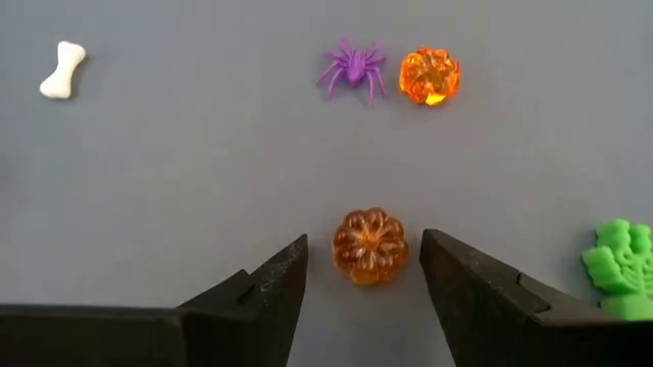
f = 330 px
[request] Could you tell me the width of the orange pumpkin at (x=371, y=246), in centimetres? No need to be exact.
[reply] Approximately 2 cm.
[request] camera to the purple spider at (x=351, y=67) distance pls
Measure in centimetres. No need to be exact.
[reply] Looks like 13 cm.
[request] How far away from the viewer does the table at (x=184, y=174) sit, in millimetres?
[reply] 117 mm, roughly.
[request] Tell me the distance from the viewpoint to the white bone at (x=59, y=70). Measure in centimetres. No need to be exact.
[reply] Maybe 13 cm.
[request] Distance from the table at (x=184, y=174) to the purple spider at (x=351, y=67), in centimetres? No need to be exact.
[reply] They're about 8 cm apart.
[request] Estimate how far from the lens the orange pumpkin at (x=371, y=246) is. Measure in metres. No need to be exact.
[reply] Estimated at 0.10 m.
